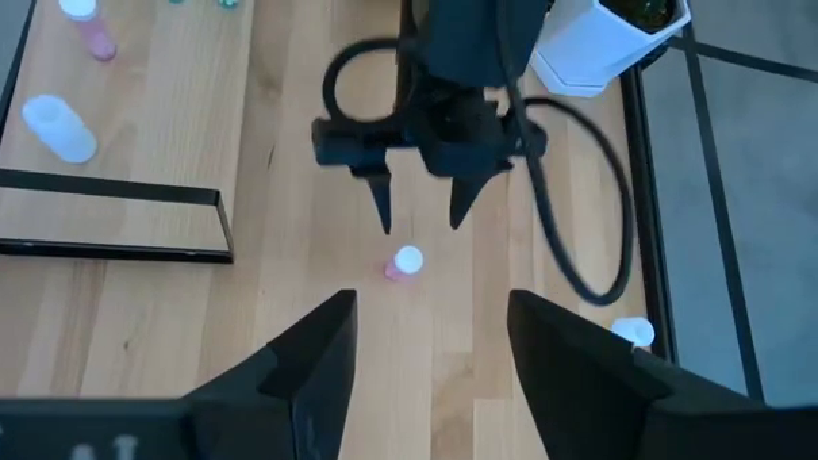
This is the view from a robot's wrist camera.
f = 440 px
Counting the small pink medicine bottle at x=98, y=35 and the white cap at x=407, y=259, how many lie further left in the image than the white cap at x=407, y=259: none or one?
One
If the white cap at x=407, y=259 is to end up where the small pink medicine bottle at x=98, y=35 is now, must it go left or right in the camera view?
Left
